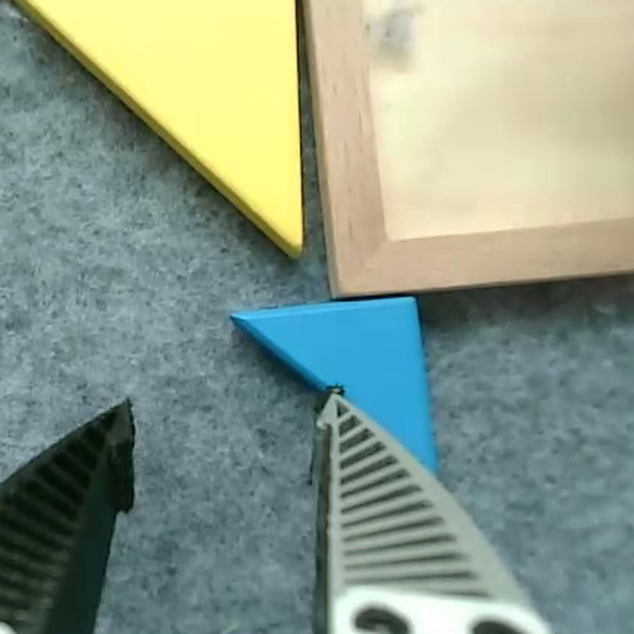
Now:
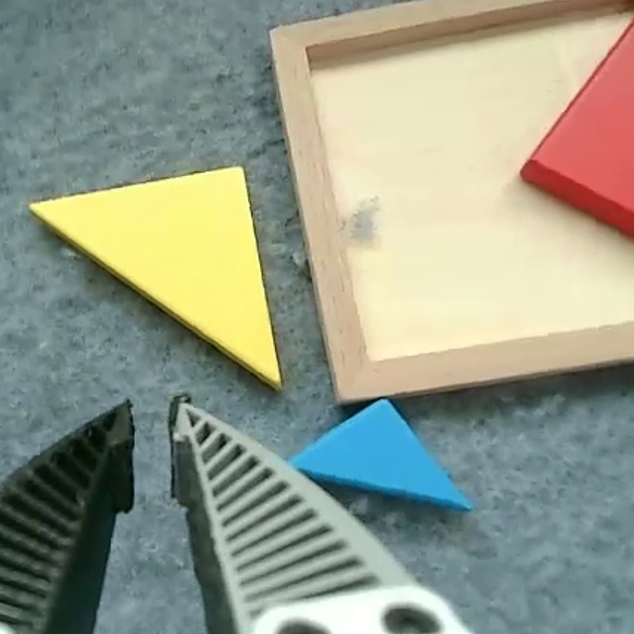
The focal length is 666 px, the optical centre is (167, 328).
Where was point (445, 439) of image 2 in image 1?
[508, 351]
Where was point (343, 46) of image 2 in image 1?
out of view
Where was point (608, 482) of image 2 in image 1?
out of view
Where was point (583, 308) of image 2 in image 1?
out of view
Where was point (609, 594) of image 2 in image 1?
out of view
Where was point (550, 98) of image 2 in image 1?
out of view
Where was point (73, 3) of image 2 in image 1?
out of view
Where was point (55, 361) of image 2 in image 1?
out of view
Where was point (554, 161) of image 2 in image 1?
out of view
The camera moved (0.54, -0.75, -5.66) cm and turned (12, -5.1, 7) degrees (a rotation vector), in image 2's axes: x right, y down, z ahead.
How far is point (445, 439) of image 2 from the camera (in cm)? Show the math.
Match in image 1: (508, 351)
Lens distortion: small
Corrected for the turn = (508, 351) rotated by (-12, 5.1, -7) degrees = (605, 449)
Parallax in x = 605 − 445 = 160 px
Pixels from centre = 605 − 167 = 438 px
Depth = (focal length × move right − pixels from centre × move ahead) ÷ parallax = (666 × 0.54 − 438 × (-5.66)) ÷ 160 = (359.64 − (-2479.08)) ÷ 160 = 2838.72 ÷ 160 = 17.7 cm
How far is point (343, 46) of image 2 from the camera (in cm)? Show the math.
Match in image 1: out of view, so can't triangulate
Estimated depth ≈ 20.7 cm
